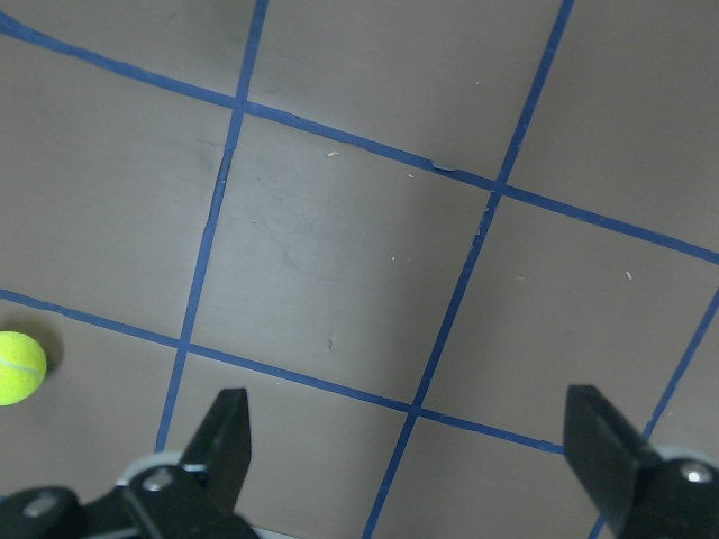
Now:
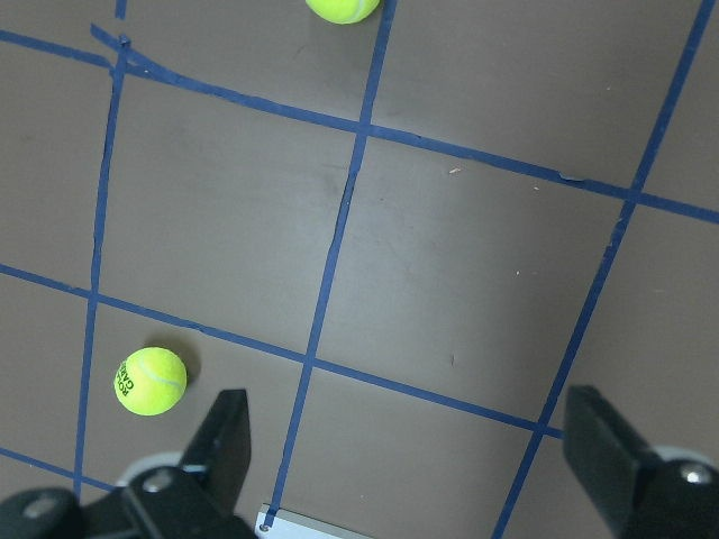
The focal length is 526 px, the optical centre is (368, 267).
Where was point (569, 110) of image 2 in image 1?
[442, 101]
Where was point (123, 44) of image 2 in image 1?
out of view
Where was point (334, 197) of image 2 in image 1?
[209, 175]
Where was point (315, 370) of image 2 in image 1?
[190, 355]
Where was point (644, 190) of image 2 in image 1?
[508, 182]
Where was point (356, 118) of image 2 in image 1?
[232, 93]
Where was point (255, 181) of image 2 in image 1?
[123, 154]
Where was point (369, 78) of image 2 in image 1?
[245, 53]
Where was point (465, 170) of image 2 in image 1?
[343, 154]
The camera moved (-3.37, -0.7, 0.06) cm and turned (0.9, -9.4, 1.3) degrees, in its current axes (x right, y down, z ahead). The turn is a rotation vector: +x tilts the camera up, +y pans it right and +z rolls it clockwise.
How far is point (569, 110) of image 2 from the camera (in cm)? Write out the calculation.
In image 1: (442, 101)
Lens distortion: small
Corrected for the turn = (442, 101) rotated by (-0.9, 9.4, -1.3) degrees = (528, 101)
Parallax in x = 528 - 569 = -41 px
Pixels from centre = 528 - 368 = 160 px
Depth = (focal length * move right - pixels from centre * move ahead) / parallax = (526 * (-3.37) - 160 * 0.06) / (-41) = (-1772.62 - 9.6) / (-41) = -1782.22 / (-41) = 43.5 cm
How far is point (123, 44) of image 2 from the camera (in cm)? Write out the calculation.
In image 1: out of view, so can't triangulate
Estimated depth ≈ 47.7 cm
